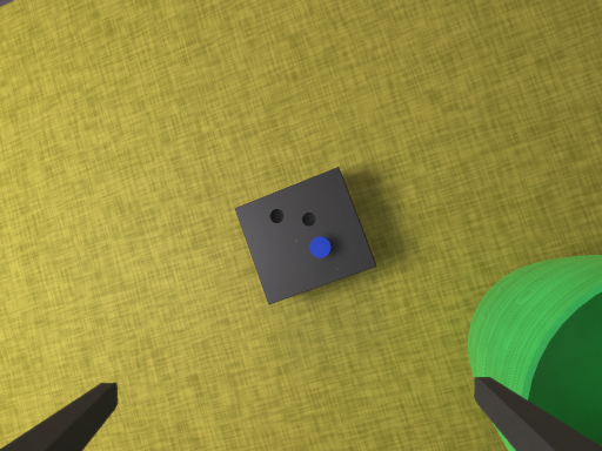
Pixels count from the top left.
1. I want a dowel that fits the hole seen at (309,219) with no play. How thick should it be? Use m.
0.008
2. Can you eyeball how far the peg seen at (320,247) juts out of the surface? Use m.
0.008
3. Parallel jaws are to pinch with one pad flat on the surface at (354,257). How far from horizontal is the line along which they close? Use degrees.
90
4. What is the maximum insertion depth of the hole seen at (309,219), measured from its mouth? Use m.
0.006
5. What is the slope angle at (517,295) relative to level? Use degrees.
88
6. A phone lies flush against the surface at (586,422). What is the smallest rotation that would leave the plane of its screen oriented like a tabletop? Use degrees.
0
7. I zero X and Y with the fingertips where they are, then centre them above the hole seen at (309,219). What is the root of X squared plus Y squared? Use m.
0.056
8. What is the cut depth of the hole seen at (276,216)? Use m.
0.008
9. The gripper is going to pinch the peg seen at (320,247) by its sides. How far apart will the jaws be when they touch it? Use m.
0.013
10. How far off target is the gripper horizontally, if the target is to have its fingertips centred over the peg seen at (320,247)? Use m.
0.037
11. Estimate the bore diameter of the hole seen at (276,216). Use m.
0.009
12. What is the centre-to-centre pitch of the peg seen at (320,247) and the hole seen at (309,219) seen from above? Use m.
0.019
